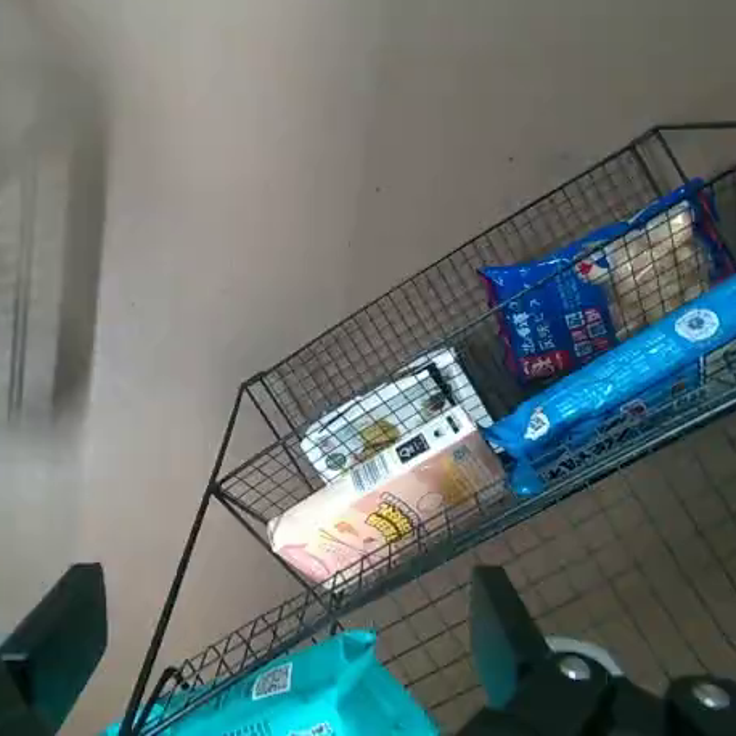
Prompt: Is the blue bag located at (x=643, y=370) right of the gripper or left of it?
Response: Right

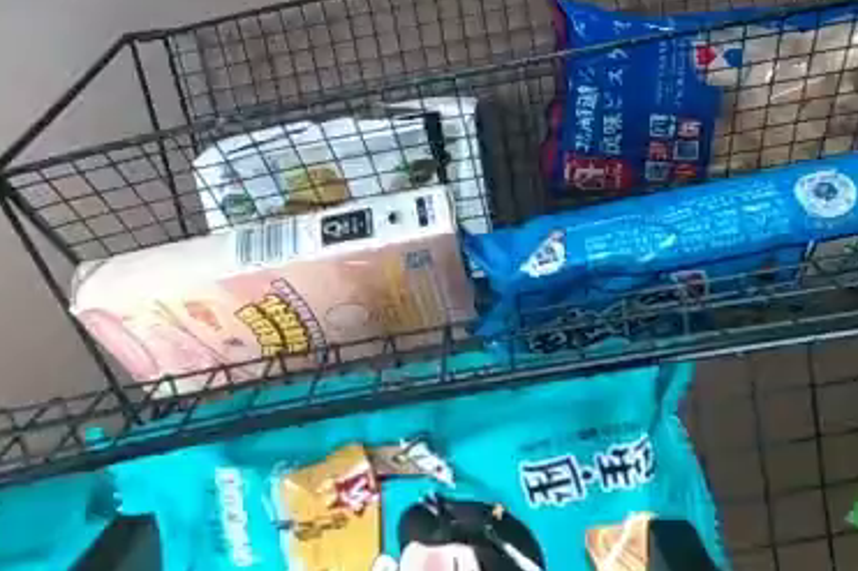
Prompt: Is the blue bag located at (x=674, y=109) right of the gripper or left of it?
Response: Right

